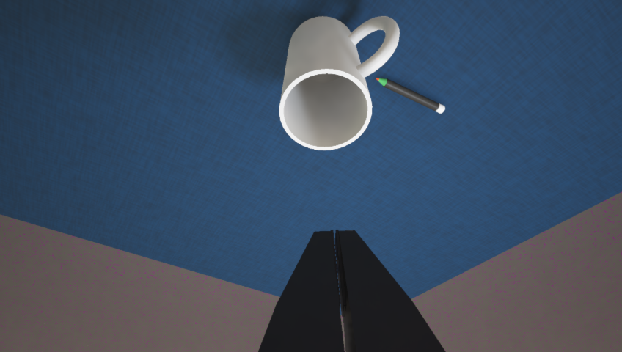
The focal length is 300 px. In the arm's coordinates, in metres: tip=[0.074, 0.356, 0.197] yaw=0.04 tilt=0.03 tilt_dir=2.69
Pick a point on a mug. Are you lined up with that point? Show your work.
Mug: pixel (328, 97)
Going straight down, the gripper lands at: (321, 41)
Gap right in the picture ≈ 0.006 m
Gap up in the picture ≈ -0.041 m
Picture right, in the arm's axes = (cos(yaw), sin(yaw)) = (cos(0.04), sin(0.04)) = (0.999, 0.040)
Picture up, in the arm's axes = (-sin(yaw), cos(yaw)) = (-0.040, 0.999)
Move = gap right · picture right + gap up · picture up = 0.006 · (0.999, 0.040) + (-0.041) · (-0.040, 0.999) = (0.008, -0.041) m
Target = tip + move = (0.074, 0.356) + (0.008, -0.041) = (0.082, 0.315) m
Length of the move = √(0.008² + (-0.041)²) = 0.042 m
Lined up (within 0.02 m)? 0.042 ≥ 0.02, so no
